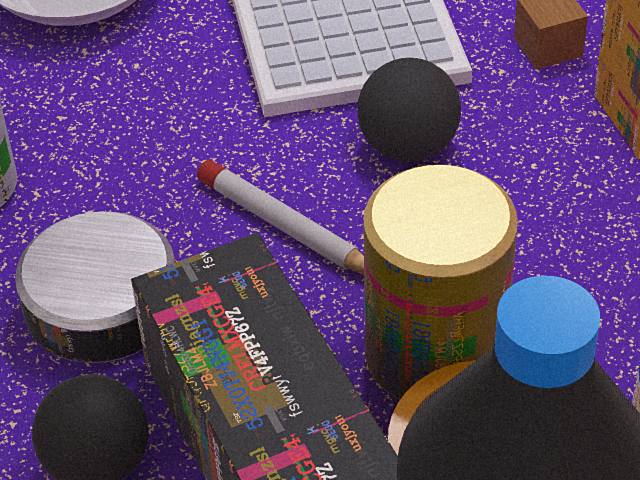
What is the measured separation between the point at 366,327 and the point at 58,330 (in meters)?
0.160

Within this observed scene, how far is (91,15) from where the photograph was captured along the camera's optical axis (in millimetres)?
1024

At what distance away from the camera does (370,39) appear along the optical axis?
3.332ft

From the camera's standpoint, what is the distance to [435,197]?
793mm

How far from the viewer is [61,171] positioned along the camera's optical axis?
0.969 meters

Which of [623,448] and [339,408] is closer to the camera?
[623,448]

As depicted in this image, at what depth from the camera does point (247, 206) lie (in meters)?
0.934

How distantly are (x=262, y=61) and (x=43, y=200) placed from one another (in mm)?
163

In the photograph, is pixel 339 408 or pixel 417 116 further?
pixel 417 116

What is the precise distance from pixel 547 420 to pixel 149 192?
50.1 cm

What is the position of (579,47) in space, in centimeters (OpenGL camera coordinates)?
(16.1, 12.0, -101.8)

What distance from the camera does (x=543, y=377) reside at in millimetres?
478

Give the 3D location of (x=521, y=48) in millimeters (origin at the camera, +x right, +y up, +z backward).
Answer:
(127, 121, -1031)

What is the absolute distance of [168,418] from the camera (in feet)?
2.769

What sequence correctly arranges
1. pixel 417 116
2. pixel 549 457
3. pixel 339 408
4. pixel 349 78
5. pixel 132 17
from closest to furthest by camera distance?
1. pixel 549 457
2. pixel 339 408
3. pixel 417 116
4. pixel 349 78
5. pixel 132 17

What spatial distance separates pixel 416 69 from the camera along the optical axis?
93.1 centimetres

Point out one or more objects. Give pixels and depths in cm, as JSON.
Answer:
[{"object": "cube", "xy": [550, 30], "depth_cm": 99.8}]

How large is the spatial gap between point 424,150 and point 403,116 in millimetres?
26
